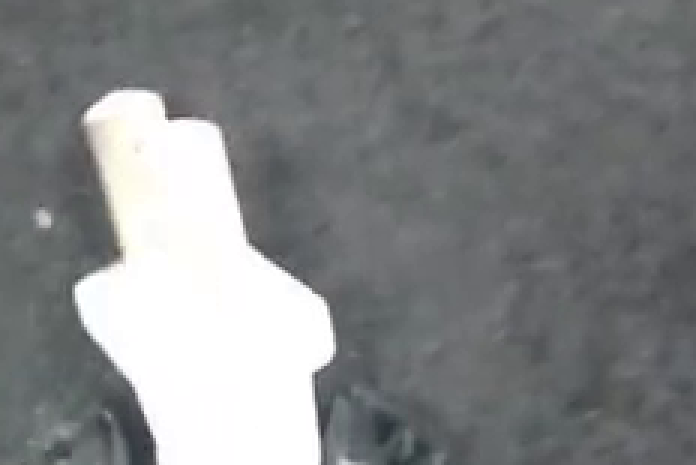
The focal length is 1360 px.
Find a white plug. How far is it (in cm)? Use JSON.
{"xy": [220, 340], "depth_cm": 11.2}
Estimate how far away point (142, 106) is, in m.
0.112
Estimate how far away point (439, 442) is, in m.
0.128
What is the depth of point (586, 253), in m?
0.124
